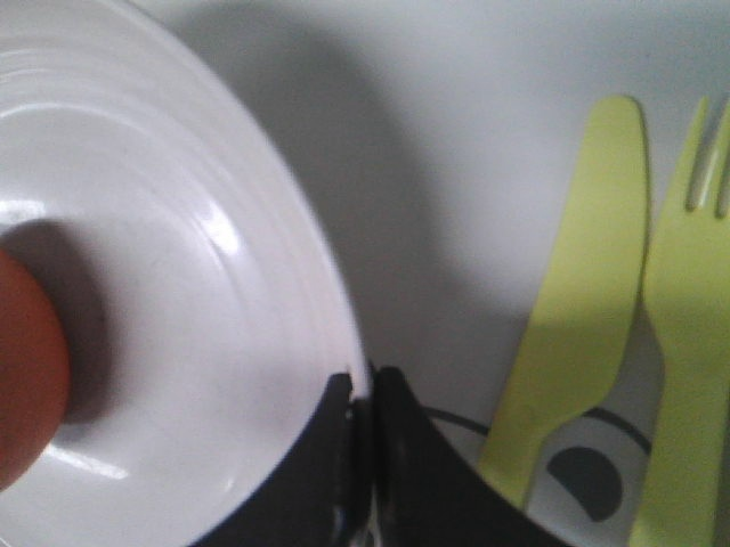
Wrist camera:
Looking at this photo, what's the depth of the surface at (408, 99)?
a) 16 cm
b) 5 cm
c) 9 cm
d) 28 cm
a)

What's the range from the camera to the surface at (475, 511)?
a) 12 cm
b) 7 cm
b)

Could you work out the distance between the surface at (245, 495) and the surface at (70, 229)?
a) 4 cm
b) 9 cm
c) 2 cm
b)

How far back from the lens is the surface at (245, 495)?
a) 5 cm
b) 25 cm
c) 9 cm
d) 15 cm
d)

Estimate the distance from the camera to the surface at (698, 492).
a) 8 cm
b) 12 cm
b)

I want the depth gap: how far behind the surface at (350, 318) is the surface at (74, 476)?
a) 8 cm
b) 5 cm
b)

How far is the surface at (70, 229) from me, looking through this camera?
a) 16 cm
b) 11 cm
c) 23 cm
a)

